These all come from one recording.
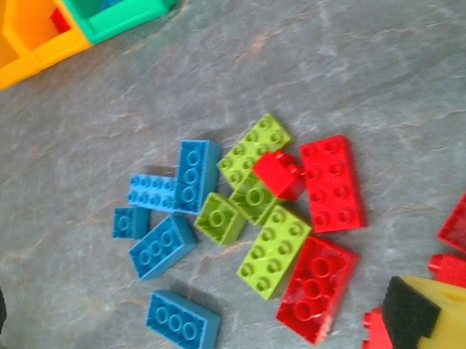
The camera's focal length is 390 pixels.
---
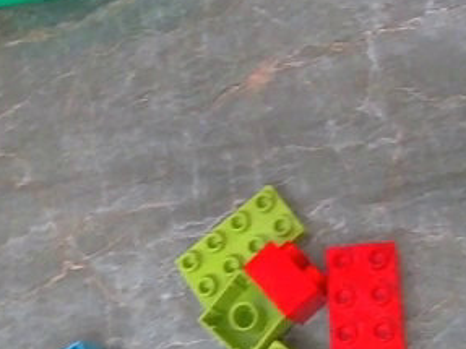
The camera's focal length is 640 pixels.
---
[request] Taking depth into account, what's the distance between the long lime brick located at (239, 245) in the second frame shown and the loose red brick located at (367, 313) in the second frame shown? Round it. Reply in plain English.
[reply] Straight-line distance, the long lime brick located at (239, 245) in the second frame shown to the loose red brick located at (367, 313) in the second frame shown: 7 centimetres.
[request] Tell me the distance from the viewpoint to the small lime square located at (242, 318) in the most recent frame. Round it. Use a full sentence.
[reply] Judging by eye, the small lime square located at (242, 318) in the most recent frame is 30 centimetres from the camera.
